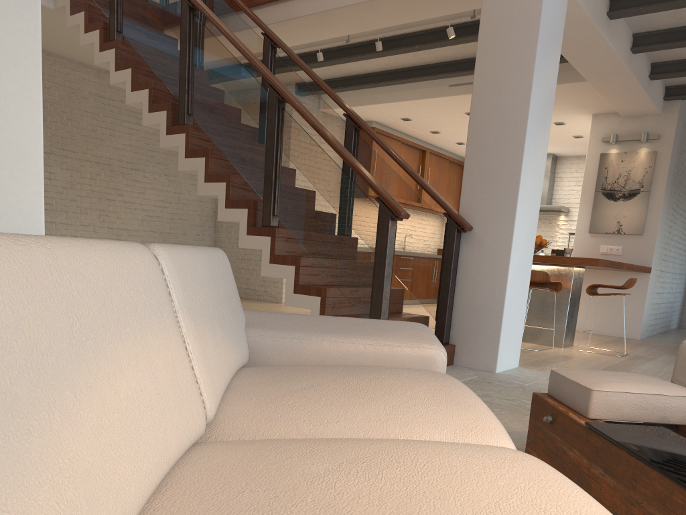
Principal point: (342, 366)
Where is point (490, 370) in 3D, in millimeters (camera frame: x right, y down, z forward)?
(1091, 30, 4334)

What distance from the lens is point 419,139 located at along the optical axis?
9954mm

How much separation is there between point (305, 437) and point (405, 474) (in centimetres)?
38

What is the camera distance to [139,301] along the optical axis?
0.92m

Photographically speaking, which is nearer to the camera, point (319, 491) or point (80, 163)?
point (319, 491)

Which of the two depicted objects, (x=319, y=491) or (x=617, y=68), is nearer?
(x=319, y=491)

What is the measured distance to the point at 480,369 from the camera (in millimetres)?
4380

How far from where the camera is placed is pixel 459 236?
171 inches

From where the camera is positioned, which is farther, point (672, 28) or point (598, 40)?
point (672, 28)

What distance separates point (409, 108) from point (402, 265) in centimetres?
435

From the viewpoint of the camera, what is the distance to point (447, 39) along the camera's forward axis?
18.8 ft

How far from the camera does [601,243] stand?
25.1 feet

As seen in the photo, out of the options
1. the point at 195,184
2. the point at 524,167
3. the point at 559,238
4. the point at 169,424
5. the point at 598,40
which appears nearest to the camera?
the point at 169,424

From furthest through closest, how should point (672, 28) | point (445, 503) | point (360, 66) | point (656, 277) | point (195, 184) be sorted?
point (195, 184) > point (656, 277) > point (360, 66) > point (672, 28) > point (445, 503)

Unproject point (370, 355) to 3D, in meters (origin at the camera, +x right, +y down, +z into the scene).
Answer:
(0.09, -0.04, 1.98)

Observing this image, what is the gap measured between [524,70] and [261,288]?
5515 mm

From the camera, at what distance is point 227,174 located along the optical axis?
4.39 m

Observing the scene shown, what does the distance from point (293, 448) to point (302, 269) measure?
3.14 meters

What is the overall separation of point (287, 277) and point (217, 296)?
8.44 ft

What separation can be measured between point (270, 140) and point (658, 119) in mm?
5498

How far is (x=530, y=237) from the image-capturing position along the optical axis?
4375mm

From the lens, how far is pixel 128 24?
5002 mm

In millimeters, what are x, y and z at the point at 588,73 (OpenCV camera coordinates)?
(2461, -2935, 5854)
